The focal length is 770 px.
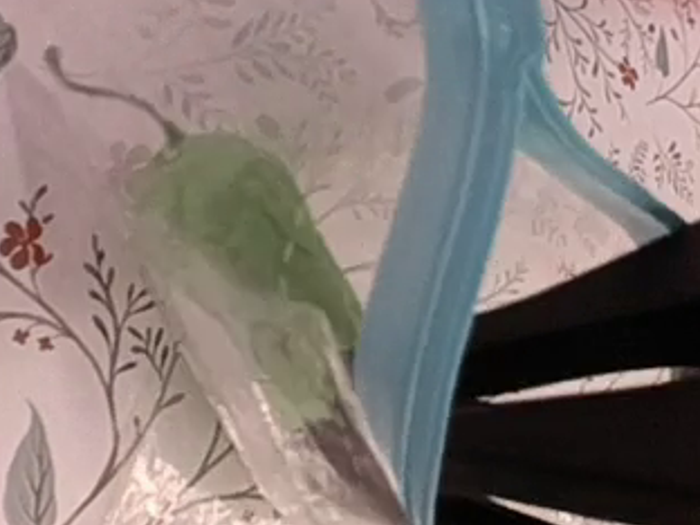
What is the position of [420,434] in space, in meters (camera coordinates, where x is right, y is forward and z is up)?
(0.009, 0.101, -0.023)

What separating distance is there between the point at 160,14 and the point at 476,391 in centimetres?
14.7

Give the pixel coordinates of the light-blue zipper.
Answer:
(456, 207)

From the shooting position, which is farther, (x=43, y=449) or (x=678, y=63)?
(x=678, y=63)

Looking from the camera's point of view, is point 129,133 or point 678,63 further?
point 678,63

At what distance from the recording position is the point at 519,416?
0.321 feet

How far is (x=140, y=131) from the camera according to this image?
20.1 centimetres

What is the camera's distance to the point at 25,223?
179mm

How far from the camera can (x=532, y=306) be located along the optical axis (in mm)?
110

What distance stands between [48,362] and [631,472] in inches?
5.69

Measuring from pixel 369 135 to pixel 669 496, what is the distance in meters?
0.19

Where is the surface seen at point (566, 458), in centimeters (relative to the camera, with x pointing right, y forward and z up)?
(2.6, 8.9, -2.4)

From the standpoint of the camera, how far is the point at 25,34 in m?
0.18

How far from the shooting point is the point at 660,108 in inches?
15.39

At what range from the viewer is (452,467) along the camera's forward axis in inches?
3.93

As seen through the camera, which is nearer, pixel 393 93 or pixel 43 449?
pixel 43 449

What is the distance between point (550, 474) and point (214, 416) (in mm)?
135

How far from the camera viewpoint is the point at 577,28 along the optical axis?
34.3 centimetres
